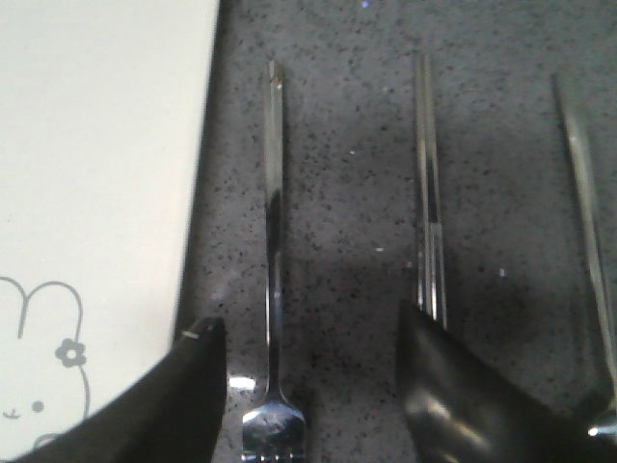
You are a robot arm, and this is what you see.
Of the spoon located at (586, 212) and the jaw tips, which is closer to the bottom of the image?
the jaw tips
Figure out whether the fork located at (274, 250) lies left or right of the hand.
left
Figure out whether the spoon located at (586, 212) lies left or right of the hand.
right
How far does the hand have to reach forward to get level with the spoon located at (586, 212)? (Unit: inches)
3.8 in
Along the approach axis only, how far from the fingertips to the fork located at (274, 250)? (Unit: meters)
0.085 m
